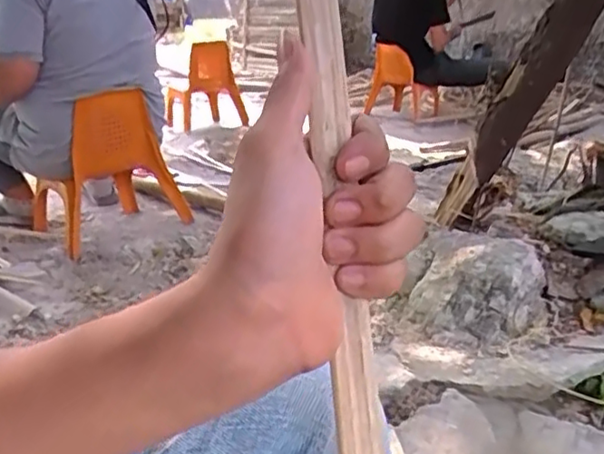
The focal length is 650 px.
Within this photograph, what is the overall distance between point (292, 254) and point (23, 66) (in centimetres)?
152.4

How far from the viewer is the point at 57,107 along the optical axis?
5.421ft

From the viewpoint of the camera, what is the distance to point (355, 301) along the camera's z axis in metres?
0.278

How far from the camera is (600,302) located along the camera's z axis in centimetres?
104.6

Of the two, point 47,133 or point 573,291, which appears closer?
point 573,291

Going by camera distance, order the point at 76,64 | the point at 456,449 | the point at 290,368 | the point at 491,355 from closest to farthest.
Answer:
the point at 290,368, the point at 456,449, the point at 491,355, the point at 76,64

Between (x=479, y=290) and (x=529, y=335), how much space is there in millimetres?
104

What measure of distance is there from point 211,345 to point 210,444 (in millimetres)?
84

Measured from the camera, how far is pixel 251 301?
227 mm

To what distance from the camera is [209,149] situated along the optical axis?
285.4cm

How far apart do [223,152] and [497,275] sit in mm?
1895

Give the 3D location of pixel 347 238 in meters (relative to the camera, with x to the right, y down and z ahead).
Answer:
(0.019, 0.005, 0.268)

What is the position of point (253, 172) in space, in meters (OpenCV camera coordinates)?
(-0.018, -0.021, 0.242)

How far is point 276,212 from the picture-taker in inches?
9.27

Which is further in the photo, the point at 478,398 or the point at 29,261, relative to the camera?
the point at 29,261

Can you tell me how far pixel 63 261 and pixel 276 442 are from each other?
57.95 inches

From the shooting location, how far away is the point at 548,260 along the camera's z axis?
1189mm

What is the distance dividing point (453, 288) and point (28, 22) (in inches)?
44.76

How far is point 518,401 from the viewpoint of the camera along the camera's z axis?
2.961 ft

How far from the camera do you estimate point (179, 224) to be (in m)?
1.898

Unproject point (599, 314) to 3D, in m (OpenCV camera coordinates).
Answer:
(0.475, 0.140, 1.031)

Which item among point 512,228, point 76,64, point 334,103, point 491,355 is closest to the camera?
point 334,103

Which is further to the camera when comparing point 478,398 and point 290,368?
point 478,398
